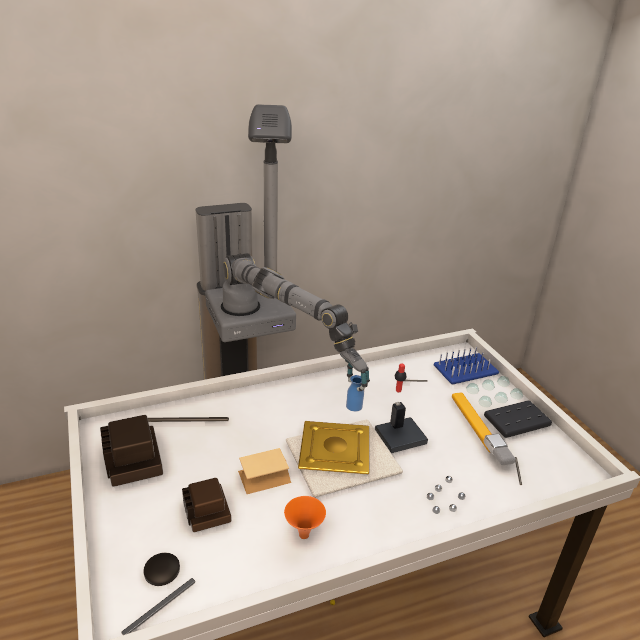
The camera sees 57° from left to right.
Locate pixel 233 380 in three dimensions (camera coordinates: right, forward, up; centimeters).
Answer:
(-31.4, 213.4, -21.9)

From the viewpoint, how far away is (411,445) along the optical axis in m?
1.916

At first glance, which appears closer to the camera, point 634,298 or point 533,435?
point 533,435

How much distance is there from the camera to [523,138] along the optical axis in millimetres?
2789

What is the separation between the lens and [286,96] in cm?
227.6

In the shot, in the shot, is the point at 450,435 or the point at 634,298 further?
the point at 634,298

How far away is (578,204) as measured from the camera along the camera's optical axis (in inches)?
118.50

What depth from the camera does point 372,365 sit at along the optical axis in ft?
7.608

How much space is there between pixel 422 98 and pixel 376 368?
1.163 m

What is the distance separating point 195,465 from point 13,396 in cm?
112.7

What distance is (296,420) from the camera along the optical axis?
6.630 ft

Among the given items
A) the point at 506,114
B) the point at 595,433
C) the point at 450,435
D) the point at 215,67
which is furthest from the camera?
the point at 595,433

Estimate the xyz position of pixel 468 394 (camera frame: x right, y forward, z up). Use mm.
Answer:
(552, 2186, -277)

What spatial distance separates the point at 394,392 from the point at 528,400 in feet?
1.581

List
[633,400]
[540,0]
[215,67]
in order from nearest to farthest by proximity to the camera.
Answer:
1. [215,67]
2. [540,0]
3. [633,400]

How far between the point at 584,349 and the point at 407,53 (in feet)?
5.864

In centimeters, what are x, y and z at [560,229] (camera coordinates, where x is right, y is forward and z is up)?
(128.8, 315.3, 48.5)

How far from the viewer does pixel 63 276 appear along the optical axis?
2304 mm

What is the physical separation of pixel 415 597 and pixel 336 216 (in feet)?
5.257

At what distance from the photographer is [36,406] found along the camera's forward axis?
2543mm

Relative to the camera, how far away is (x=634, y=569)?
243.2 centimetres

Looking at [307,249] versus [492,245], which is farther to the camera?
[492,245]

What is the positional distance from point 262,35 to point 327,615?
215.2 cm
